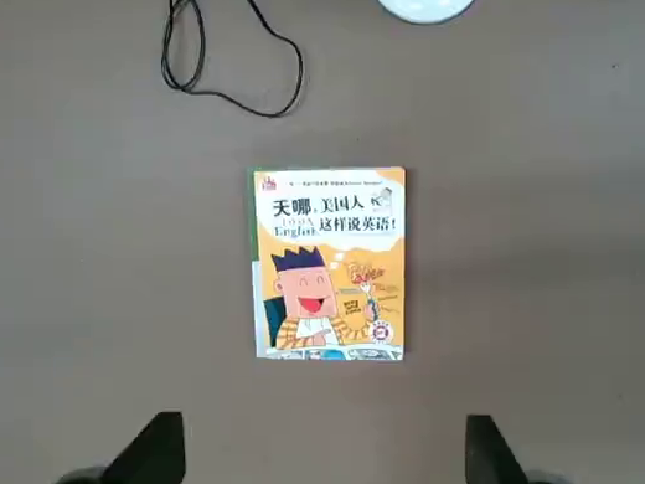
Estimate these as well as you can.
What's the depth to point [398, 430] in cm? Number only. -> 63.8
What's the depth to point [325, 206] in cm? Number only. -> 56.7
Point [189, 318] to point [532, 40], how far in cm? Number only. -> 53.8
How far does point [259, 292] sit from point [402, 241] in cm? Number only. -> 18.6
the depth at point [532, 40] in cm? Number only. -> 53.8
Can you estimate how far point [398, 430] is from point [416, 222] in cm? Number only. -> 28.4
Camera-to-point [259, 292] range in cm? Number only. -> 60.1
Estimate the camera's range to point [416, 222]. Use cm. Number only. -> 58.7
